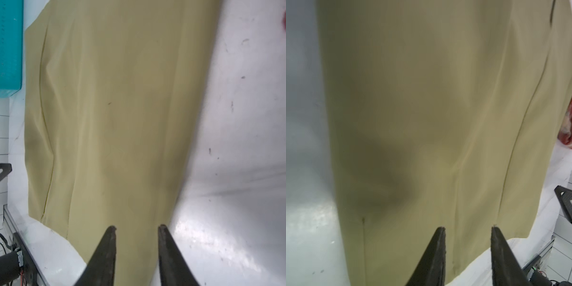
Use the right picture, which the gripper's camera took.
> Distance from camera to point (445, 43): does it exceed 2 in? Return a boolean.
True
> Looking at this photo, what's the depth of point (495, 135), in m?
~0.161 m.
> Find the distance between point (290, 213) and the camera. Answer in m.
~0.111 m.
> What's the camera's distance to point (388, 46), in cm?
~9.8 cm.
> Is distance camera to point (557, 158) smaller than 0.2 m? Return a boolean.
False
